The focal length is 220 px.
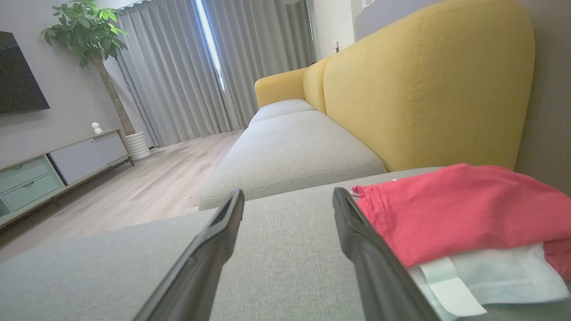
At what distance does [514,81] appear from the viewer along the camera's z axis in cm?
45.3

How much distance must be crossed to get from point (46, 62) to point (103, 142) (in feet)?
3.396

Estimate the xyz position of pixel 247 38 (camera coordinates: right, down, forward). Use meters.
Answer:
(-0.556, -2.057, 3.189)

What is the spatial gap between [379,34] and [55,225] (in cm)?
232.2

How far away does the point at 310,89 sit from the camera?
6.605 ft

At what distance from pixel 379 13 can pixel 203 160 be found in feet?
6.260

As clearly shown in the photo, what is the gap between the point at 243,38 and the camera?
3188mm

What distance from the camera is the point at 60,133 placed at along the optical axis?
7.366ft

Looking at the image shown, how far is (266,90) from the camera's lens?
2704 mm

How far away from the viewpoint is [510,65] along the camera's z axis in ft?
1.448

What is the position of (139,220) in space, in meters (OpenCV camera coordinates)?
(-0.892, 0.262, 1.327)

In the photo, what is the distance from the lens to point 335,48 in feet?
6.928

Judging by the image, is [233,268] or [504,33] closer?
[233,268]

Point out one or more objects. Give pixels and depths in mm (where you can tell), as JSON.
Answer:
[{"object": "dark screen", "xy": [18, 84]}, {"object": "leafy plant", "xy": [84, 26], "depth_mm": 2294}]

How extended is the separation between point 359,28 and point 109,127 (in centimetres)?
323.0

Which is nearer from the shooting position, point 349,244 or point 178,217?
point 349,244

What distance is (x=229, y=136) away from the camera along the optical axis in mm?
3223

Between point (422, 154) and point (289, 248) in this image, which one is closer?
point (289, 248)
